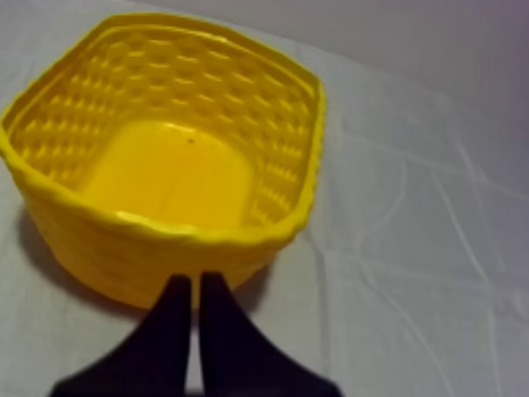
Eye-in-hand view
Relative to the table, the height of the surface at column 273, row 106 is 6.2 centimeters.
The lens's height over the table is 26.4 centimeters.
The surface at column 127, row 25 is 10.1 centimeters above the table.
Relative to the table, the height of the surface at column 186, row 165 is 0.0 centimeters.
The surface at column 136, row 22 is 10.4 centimeters above the table.
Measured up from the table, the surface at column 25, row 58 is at 0.0 centimeters.
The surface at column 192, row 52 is 8.1 centimeters above the table.
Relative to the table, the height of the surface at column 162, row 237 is 10.3 centimeters.
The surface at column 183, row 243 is 10.1 centimeters above the table.
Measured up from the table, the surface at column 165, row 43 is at 8.5 centimeters.
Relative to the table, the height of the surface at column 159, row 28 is 9.8 centimeters.
